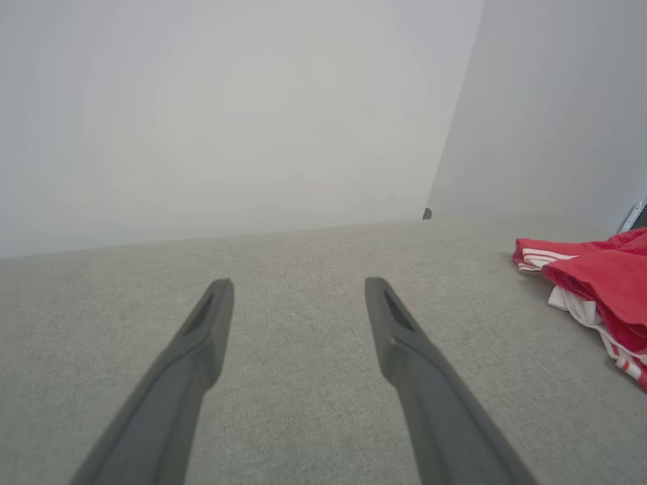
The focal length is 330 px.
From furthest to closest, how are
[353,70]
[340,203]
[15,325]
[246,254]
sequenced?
[340,203], [353,70], [246,254], [15,325]

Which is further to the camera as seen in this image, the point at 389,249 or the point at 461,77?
the point at 461,77

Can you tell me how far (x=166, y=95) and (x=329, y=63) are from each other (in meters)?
0.286

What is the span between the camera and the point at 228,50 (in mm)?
512

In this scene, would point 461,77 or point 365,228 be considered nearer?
point 365,228

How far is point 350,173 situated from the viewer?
2.335 feet

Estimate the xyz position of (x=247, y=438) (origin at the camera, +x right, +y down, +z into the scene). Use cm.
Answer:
(-4.5, 11.6, 19.5)

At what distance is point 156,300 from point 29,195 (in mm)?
435

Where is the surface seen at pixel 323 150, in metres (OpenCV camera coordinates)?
(-0.001, -0.185, 0.661)

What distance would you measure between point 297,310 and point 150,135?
437mm

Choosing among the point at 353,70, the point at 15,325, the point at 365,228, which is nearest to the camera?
the point at 15,325

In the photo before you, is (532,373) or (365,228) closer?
(532,373)

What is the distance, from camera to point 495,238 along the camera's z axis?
471mm

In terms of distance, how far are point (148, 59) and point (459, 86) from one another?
0.595 metres

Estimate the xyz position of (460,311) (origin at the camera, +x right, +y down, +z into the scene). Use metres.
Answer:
(0.126, 0.064, 0.314)

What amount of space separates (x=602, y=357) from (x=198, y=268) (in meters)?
0.379

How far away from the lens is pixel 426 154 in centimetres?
75.3

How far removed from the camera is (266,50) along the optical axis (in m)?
0.531

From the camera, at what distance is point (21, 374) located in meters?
0.212

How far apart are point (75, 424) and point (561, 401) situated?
1.069 ft

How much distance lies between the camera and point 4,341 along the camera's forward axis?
235 mm

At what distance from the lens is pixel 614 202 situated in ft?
3.749

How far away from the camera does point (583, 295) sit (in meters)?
0.324
